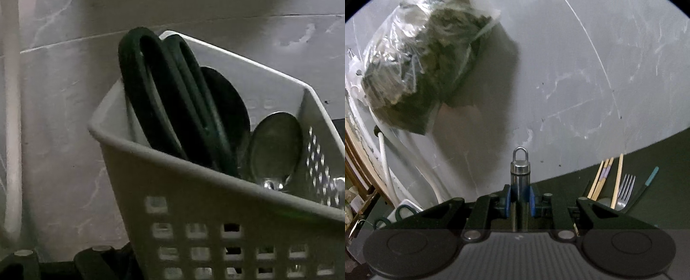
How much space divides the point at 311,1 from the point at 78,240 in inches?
18.30

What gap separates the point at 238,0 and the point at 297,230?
0.332 metres

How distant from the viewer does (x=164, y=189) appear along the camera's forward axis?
0.094 meters

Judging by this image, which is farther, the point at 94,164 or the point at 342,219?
the point at 94,164

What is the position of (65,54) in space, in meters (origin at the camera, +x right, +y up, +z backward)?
(-0.126, 0.098, -0.395)

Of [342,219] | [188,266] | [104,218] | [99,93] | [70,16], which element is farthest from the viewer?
[104,218]

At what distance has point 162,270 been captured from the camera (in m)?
0.108

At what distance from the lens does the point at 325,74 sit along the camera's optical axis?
1.335ft

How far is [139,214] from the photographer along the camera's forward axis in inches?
3.95

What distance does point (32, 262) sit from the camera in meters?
0.094

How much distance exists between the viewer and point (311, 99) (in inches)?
6.63

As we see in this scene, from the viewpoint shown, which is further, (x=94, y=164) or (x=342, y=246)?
(x=94, y=164)

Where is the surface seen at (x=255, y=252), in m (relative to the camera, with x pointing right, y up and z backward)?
(0.023, -0.032, -0.096)

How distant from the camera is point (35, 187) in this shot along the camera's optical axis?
1.574ft

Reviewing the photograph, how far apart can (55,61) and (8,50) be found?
0.222ft

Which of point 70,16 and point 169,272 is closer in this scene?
point 169,272

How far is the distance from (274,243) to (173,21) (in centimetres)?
32.9

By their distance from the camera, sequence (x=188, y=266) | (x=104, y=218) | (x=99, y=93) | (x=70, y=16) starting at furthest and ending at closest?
(x=104, y=218), (x=99, y=93), (x=70, y=16), (x=188, y=266)

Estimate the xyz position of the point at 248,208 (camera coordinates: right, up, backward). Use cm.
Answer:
(1.9, -1.8, -9.0)

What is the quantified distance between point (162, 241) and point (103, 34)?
32.8cm

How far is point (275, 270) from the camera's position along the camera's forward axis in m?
0.098

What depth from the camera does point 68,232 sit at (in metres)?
0.518

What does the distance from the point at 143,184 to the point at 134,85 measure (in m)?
0.037
